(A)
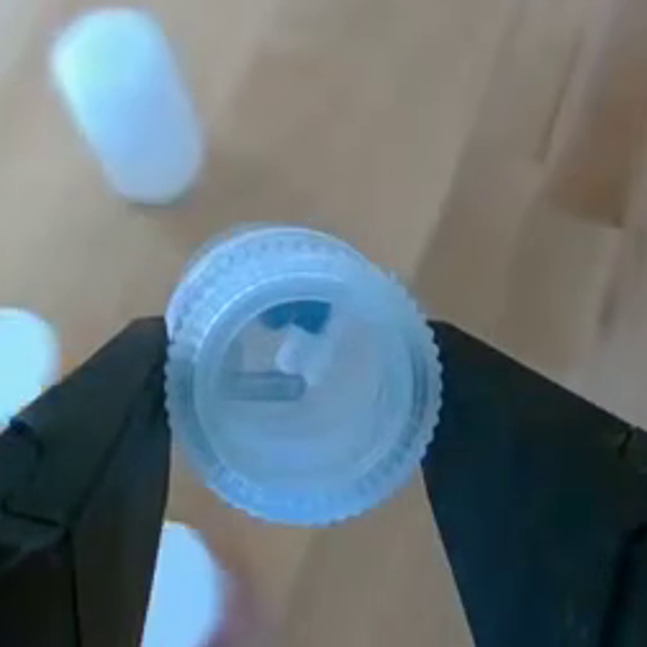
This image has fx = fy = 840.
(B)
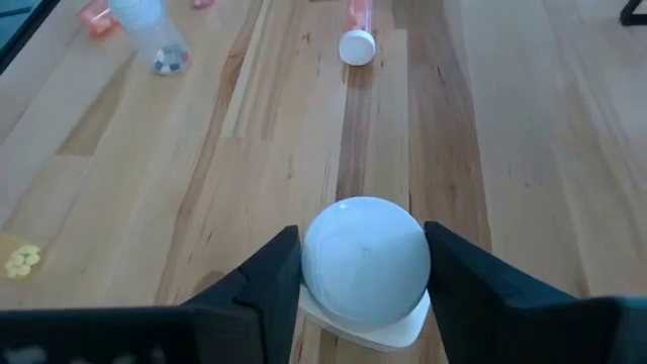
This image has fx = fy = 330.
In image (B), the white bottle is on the left.
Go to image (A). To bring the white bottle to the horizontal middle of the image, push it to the right.
